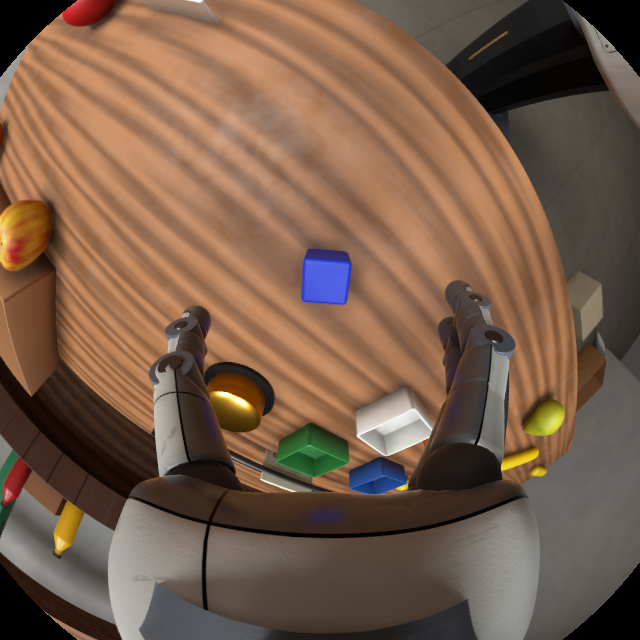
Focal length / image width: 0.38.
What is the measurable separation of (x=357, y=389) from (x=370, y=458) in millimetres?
234

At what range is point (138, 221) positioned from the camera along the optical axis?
23.0 cm

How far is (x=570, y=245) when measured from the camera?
0.975 meters

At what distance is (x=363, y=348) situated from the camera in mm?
313

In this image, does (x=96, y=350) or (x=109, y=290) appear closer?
(x=109, y=290)

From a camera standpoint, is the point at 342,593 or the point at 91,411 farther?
the point at 91,411

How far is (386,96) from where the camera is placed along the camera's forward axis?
0.536 ft

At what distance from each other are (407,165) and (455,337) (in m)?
0.192

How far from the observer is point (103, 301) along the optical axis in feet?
0.946

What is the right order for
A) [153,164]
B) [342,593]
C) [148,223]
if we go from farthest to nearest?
[148,223], [153,164], [342,593]

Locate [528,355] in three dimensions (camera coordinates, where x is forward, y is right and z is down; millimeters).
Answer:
(318, 374, 64)

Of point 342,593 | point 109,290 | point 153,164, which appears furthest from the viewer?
point 109,290

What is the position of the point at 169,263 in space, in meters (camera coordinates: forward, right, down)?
(0.259, -0.190, -0.071)

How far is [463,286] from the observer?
0.351 ft

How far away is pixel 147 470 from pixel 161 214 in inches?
31.88

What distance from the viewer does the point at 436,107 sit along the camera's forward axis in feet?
0.534

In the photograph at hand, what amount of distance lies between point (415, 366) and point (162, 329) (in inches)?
14.90

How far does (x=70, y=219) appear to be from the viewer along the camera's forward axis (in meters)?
0.215

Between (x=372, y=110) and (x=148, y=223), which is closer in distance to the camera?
(x=372, y=110)

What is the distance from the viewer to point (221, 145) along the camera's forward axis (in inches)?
7.60

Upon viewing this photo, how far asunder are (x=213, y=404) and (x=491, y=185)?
0.455 m

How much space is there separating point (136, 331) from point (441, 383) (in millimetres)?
500

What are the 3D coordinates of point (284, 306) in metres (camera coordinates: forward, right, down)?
(0.286, -0.042, -0.016)
